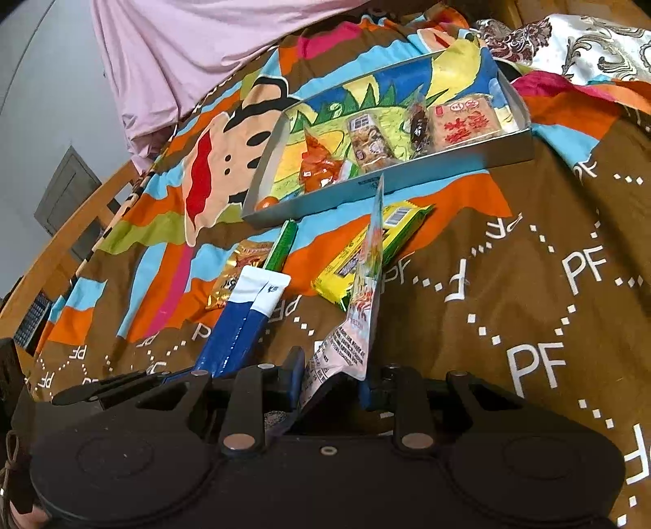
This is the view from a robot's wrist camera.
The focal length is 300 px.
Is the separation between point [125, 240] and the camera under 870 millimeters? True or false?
true
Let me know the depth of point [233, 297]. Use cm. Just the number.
23.8
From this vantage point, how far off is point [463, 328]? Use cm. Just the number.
13.7
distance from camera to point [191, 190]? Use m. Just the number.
0.515
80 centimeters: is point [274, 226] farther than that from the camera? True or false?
false
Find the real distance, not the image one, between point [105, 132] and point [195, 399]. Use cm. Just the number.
153.8
